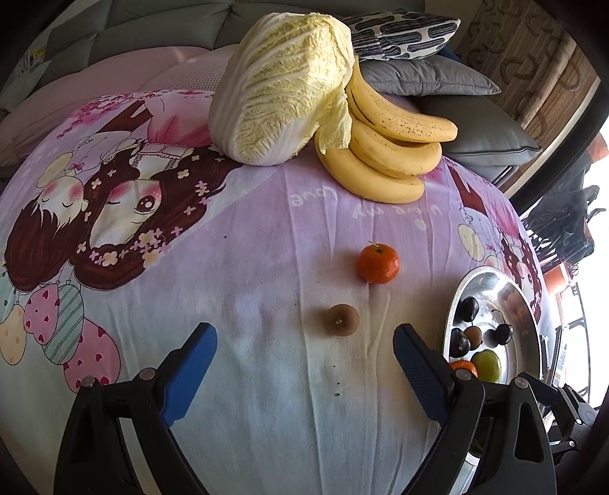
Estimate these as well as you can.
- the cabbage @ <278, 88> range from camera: 137 mm
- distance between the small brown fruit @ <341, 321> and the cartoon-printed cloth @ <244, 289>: 75 mm
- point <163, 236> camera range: 172 mm
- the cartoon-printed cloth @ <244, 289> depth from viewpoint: 170 mm
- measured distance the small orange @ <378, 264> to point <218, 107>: 196 mm
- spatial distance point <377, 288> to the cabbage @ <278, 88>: 184 mm
